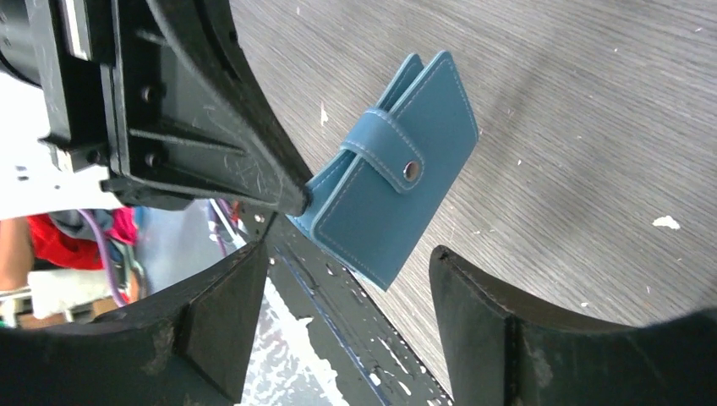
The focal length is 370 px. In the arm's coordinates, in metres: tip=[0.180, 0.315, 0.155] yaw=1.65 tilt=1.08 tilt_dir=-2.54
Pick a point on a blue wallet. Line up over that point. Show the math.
Blue wallet: pixel (380, 188)
Going straight down, the gripper lands at: (405, 243)
Error right in the image ≈ 0.002 m
Error up in the image ≈ 0.026 m
Image right, in the arm's axes = (cos(yaw), sin(yaw)) = (cos(1.65), sin(1.65)) = (-0.079, 0.997)
Image up, in the arm's axes = (-sin(yaw), cos(yaw)) = (-0.997, -0.079)
Move = error right × image right + error up × image up = 0.002 × (-0.079, 0.997) + 0.026 × (-0.997, -0.079) = (-0.026, 0.000) m
New position = tip + move = (0.180, 0.315) + (-0.026, 0.000) = (0.154, 0.315) m
Length of the move = √((-0.026)² + 0.000²) = 0.026 m
Lined up before the move (within 0.02 m)? 0.026 ≥ 0.02, so no
